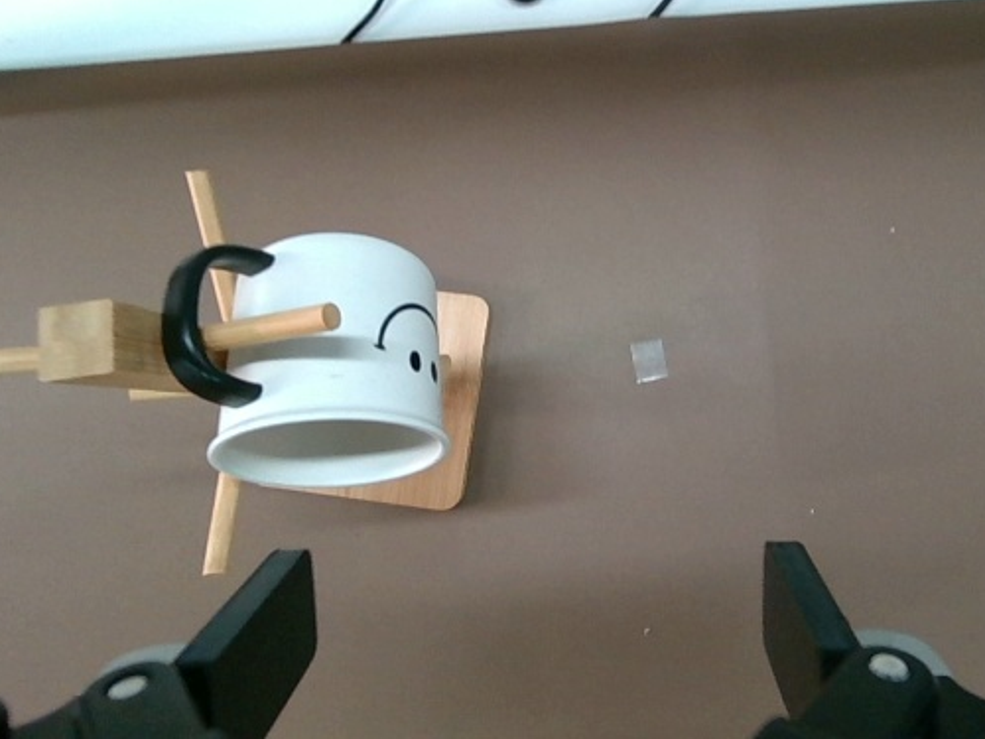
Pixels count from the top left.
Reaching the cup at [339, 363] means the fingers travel 3.4 inches left, 0.6 inches up and 5.2 inches forward.
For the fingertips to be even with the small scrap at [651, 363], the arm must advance 16.3 inches.
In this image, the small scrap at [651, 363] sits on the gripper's right.
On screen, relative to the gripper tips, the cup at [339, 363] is higher.
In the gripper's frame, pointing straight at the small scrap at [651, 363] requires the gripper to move down.
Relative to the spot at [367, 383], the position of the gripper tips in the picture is lower.
